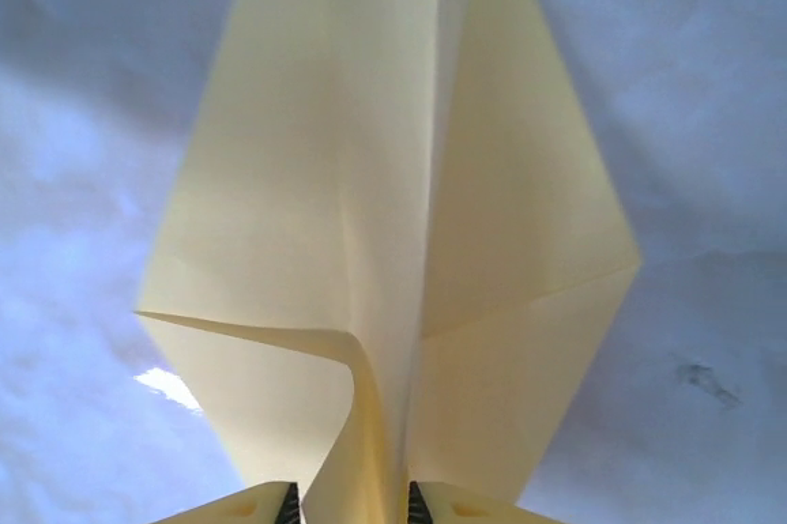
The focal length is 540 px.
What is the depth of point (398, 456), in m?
0.13
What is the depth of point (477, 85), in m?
0.12
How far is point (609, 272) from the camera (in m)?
0.12
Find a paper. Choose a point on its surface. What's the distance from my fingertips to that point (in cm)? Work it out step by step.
Where the fingertips would meet: pixel (355, 507), depth ≈ 9.3 cm
Paper: pixel (392, 268), depth ≈ 13.0 cm
Ahead = object depth − fingertip depth = 13.0 − 9.3 = 3.7 cm
Right of the fingertips ≈ 0.9 cm
Down from the fingertips ≈ -4.4 cm
Distance = √(ahead² + right² + down²) = √(3.7² + 0.9² + (-4.4)²) = 5.8 cm
